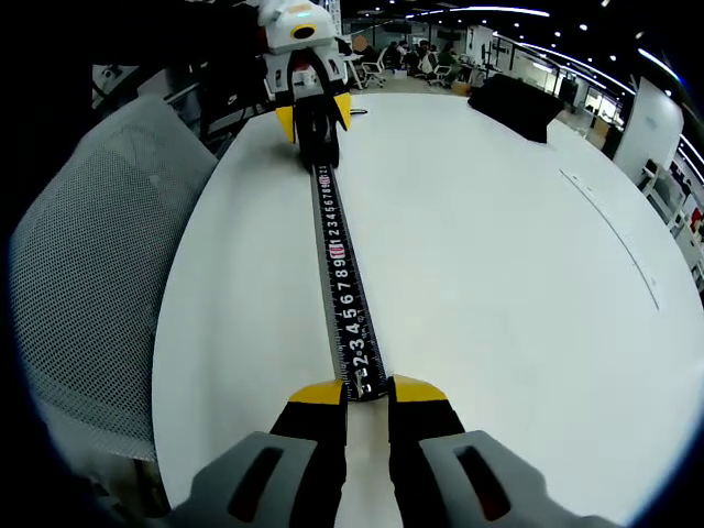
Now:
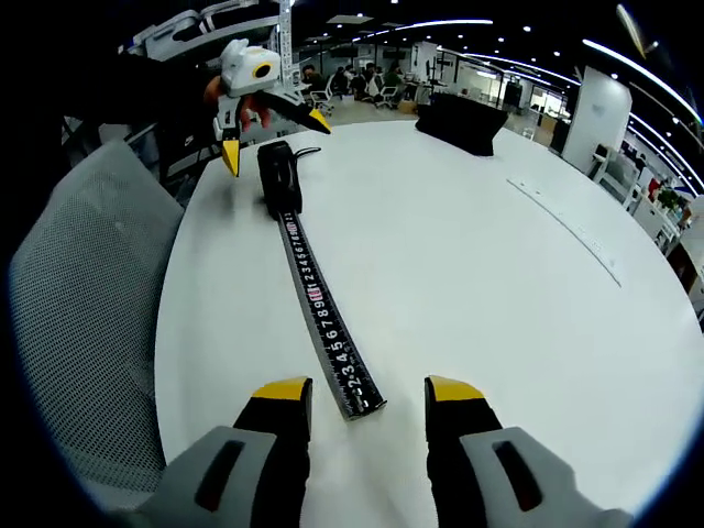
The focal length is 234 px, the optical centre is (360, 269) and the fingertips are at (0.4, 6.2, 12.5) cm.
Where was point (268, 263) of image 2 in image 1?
[295, 218]
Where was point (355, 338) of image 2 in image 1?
[372, 308]
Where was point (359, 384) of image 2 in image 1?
[365, 363]
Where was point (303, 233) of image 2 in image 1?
[335, 187]
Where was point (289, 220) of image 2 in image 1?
[323, 173]
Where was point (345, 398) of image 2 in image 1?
[346, 378]
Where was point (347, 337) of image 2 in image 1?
[363, 305]
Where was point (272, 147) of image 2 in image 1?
[311, 100]
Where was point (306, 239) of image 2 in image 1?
[338, 193]
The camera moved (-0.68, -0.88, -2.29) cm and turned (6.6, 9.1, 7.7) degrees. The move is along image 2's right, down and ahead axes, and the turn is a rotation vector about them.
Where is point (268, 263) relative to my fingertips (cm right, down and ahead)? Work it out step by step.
Same point in image 1: (295, 218)
Lens distortion: too large to triangulate
Estimated depth: about 22.9 cm
Right of the camera: about -9.5 cm
Down from the camera: about -0.7 cm
From the fingertips = (right, down, depth) - fingertips = (-9.5, -0.7, 22.9) - (0.4, 6.2, 12.5) = (-9.9, -6.9, 10.4) cm
Would the fingertips close on that exact spot? no
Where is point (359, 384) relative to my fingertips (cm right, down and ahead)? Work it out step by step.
Same point in image 1: (365, 363)
Lens distortion: too large to triangulate
Estimated depth: about 13.8 cm
Right of the camera: about -0.1 cm
Down from the camera: about 7.4 cm
From the fingertips = (right, down, depth) - fingertips = (-0.1, 7.4, 13.8) - (0.4, 6.2, 12.5) = (-0.5, 1.2, 1.3) cm
Would the fingertips close on that exact spot? maybe
